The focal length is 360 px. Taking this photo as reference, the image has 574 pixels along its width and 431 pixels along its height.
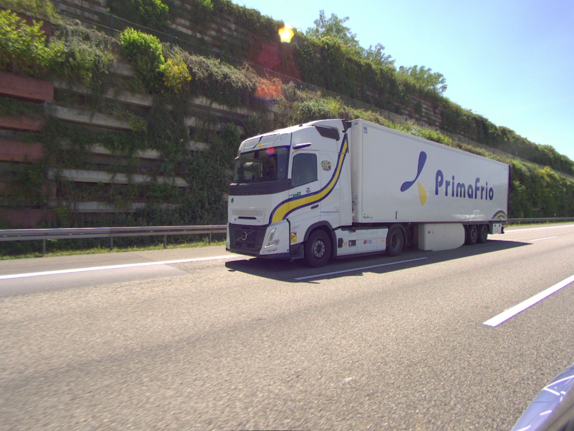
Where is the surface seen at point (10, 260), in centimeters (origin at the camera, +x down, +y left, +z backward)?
(115, 734, -913)

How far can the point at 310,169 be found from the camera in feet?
36.7

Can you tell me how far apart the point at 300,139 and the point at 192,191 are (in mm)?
9856

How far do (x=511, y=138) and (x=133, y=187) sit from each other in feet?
250

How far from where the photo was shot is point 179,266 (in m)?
8.79

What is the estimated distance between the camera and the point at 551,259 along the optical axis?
38.2ft

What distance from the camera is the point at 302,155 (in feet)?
29.4

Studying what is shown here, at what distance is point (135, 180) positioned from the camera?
15.7 metres

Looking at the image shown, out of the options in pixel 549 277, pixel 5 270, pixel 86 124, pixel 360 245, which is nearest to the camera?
pixel 5 270

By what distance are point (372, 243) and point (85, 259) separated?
27.1ft

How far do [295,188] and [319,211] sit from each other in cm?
98

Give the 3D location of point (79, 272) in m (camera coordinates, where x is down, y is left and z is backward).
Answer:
(1.23, 4.67, -7.81)

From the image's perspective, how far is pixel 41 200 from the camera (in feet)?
44.7

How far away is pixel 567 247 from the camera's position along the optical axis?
15.2m

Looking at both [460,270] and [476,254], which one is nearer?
[460,270]

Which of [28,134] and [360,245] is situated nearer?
[360,245]

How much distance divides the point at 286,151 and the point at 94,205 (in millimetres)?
9410

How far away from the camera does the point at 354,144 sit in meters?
10.3

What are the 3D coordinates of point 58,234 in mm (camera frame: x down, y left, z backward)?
(564, 7122, -10771)

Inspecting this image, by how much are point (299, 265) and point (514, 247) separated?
10.6 meters

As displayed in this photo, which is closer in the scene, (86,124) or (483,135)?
(86,124)

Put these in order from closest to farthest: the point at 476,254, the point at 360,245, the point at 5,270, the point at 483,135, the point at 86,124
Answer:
1. the point at 5,270
2. the point at 360,245
3. the point at 476,254
4. the point at 86,124
5. the point at 483,135

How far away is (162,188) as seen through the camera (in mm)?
16386
